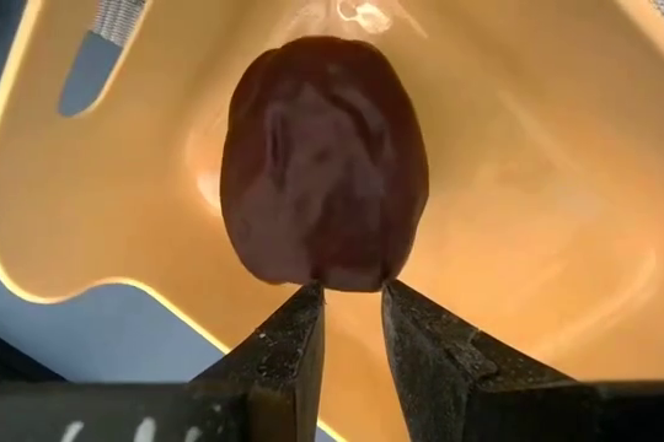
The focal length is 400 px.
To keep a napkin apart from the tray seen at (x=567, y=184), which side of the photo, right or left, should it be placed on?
left
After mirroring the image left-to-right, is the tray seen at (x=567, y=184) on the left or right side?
left
